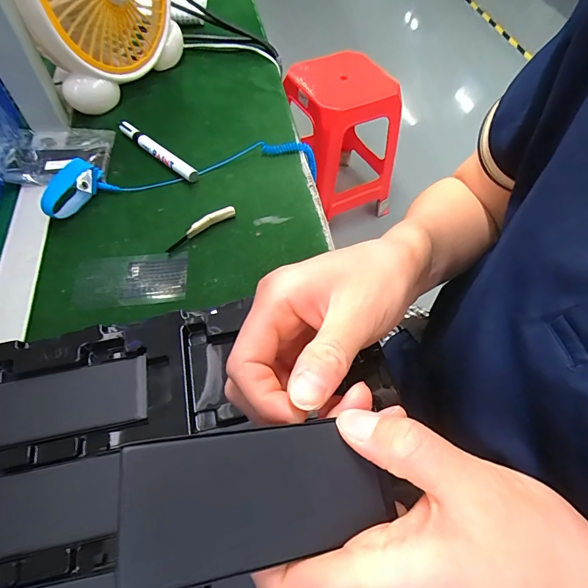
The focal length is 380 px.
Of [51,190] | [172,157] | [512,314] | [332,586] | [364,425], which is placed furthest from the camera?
[172,157]

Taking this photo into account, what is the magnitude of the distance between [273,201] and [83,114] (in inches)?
11.55

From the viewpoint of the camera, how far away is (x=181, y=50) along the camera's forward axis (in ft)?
1.961

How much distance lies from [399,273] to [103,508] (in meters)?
0.211

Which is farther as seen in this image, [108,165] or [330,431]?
[108,165]

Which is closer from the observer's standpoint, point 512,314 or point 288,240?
point 512,314

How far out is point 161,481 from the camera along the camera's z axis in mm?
125

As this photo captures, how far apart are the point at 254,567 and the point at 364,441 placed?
0.056m

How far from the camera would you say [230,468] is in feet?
0.445

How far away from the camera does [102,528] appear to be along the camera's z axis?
20.9 centimetres

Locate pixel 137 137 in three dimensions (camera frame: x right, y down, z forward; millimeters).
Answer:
(-196, -195, 467)

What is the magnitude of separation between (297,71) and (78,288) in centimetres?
100.4

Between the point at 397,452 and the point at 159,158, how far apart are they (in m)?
0.438

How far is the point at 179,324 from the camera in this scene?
26.6cm

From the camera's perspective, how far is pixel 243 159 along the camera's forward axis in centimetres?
46.5

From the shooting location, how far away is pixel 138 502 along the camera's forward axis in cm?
12.0

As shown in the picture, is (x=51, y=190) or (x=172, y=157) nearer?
(x=51, y=190)

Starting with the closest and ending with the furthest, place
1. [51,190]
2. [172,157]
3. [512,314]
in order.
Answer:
[512,314] → [51,190] → [172,157]

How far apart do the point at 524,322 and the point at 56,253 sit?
1.347 ft

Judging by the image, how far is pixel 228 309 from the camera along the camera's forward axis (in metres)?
0.277

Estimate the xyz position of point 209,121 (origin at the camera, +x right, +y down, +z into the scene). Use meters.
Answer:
(-0.116, -0.238, 0.515)

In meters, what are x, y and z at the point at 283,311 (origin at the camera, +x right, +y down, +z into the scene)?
(-0.005, 0.008, 0.176)

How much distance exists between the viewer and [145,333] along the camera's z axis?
0.265 m
